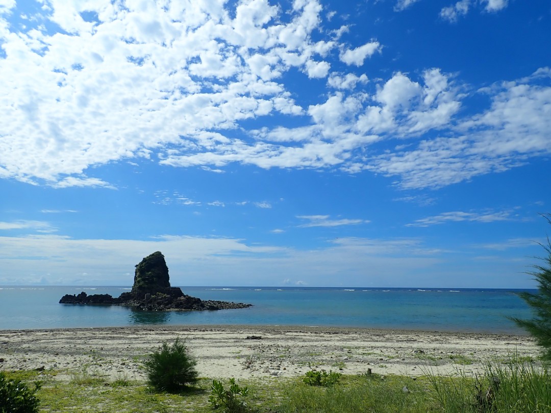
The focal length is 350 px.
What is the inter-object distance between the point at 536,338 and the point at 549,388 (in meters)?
4.57

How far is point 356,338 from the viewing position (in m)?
29.2

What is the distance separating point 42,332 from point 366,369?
33170 mm

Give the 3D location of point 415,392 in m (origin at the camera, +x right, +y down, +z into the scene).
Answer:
(3.67, 4.87, 9.25)

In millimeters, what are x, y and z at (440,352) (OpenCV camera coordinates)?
(9634, 8559, 20688)

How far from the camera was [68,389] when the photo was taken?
11195mm

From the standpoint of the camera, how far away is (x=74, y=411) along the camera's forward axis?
8.80 meters

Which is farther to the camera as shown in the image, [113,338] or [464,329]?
[464,329]

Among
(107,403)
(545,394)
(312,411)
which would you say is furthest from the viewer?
(107,403)

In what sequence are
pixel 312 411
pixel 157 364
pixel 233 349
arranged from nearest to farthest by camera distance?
pixel 312 411 < pixel 157 364 < pixel 233 349

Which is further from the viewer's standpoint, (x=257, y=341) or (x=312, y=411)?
(x=257, y=341)

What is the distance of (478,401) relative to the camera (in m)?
6.16

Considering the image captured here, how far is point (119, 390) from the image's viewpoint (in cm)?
1120

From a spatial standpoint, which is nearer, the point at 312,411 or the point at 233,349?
the point at 312,411

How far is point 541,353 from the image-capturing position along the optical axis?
29.2 ft

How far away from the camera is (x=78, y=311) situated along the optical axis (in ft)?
227

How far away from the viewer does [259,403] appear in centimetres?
974

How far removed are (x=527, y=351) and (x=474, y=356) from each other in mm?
5204

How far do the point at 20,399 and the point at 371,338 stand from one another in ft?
87.6

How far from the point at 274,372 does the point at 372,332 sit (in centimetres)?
2360

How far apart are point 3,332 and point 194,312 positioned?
115ft

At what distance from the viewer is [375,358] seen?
738 inches

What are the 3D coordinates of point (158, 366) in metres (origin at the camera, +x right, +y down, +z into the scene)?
(-3.88, 5.34, 11.76)
